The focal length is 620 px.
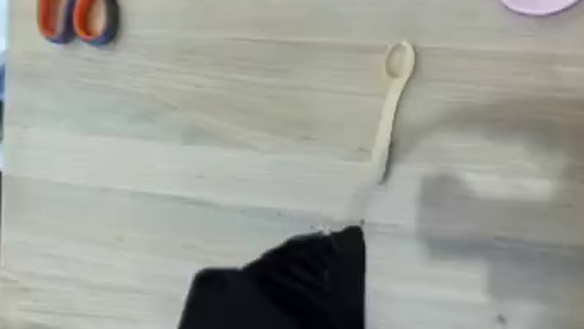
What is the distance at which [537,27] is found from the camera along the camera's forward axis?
1.409 feet

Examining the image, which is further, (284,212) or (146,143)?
(146,143)

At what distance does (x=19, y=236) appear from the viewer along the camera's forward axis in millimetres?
606

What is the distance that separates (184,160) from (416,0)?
233mm

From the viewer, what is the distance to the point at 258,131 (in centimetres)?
51.4

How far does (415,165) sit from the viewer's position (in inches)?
18.30

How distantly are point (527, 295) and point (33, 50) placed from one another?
1.568ft

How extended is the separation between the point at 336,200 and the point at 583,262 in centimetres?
19.0

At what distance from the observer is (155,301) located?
55.3cm

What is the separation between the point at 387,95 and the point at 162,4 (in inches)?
8.36

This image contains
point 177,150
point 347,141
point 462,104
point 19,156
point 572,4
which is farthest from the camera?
point 19,156

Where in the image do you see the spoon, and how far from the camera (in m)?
(393, 107), 0.469 m

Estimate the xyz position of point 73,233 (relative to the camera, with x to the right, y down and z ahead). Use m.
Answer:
(-0.194, 0.063, 0.583)

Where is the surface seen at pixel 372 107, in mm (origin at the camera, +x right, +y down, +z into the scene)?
(63, -44, 477)

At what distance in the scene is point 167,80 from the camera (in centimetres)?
54.5

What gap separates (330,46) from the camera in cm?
48.9

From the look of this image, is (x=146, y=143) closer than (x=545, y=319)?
No

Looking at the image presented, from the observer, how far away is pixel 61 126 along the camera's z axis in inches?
23.09
